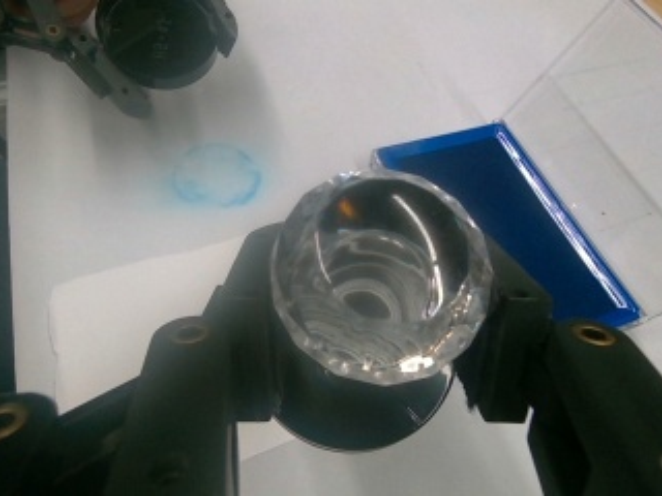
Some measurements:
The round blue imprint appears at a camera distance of 10 in.
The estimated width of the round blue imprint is 2 in.
